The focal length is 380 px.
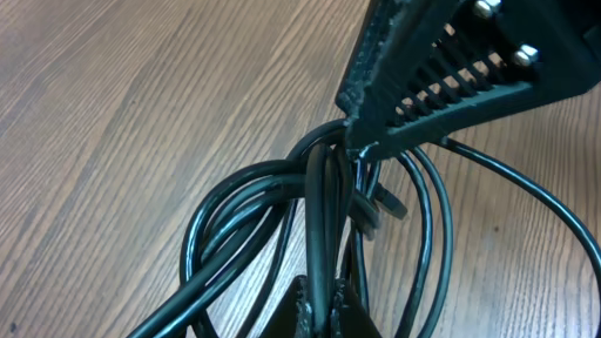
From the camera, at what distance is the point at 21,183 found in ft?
1.21

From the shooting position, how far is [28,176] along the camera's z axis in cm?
37.2

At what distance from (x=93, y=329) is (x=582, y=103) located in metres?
0.47

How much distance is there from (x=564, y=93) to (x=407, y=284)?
21.8cm

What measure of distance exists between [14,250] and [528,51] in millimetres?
403

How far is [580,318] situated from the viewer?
274 millimetres

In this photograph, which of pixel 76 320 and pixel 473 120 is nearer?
pixel 473 120

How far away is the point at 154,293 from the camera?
1.032 feet

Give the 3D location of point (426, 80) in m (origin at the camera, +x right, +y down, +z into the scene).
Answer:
(0.044, -0.031, 0.128)

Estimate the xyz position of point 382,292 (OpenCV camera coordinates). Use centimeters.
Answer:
(6.4, 9.7, 29.7)

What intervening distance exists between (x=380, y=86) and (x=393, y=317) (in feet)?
0.72

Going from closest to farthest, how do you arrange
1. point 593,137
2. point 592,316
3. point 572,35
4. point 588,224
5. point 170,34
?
point 572,35
point 592,316
point 588,224
point 593,137
point 170,34

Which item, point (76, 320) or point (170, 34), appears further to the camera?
point (170, 34)

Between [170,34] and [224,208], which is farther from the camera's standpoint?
[170,34]

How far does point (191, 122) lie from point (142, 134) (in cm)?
4.8

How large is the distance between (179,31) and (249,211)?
38.4 cm

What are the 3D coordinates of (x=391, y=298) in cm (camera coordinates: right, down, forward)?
(7.1, 10.1, 29.4)

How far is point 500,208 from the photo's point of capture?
1.033ft

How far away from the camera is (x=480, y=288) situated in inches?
11.42

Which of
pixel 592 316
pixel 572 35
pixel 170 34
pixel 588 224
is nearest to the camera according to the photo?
pixel 572 35

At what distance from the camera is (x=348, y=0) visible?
1.424ft

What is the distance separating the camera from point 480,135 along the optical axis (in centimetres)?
34.5

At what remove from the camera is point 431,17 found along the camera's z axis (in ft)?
0.35
